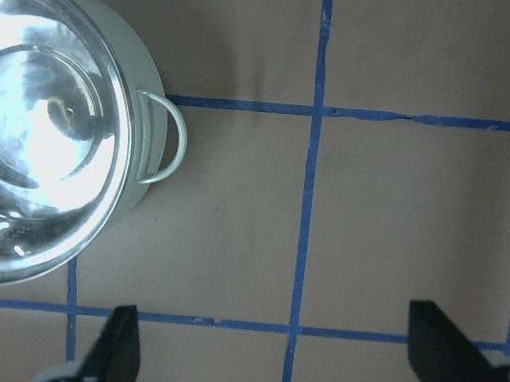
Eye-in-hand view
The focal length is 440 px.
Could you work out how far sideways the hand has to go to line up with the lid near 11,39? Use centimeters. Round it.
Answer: Around 21 cm to the left.
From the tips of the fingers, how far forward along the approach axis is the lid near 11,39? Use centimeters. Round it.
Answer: Roughly 25 cm ahead of the tips.
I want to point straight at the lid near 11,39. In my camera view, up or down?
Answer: I'd say up.
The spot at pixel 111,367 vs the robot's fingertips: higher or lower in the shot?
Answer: In the shot, the spot at pixel 111,367 appears lower than the robot's fingertips.
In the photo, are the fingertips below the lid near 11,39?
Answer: Yes.
